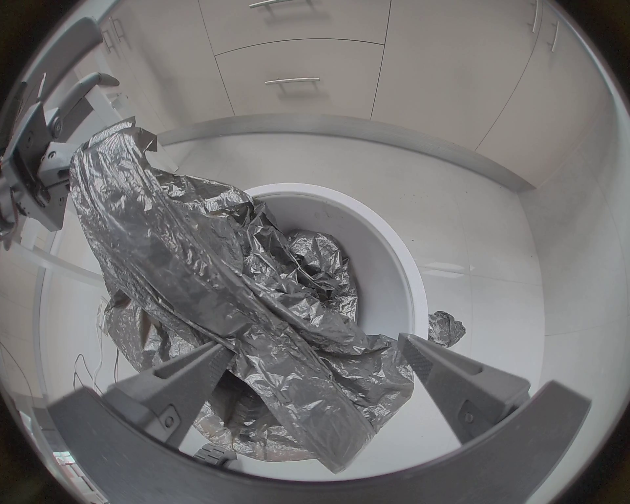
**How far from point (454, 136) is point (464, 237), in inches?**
Measured in 3D, the distance from point (464, 237) to point (454, 136) is 12.5 in.

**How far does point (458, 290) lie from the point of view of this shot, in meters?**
The camera sees point (458, 290) at a depth of 0.344 m.

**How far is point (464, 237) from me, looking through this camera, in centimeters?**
Measured from the camera, point (464, 237) is 39.4 cm away.

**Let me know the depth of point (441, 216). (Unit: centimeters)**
Point (441, 216) lies at roughly 41.9 cm from the camera.

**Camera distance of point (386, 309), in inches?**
In this image, the depth of point (386, 309) is roughly 5.9 in.

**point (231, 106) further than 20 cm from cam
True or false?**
true

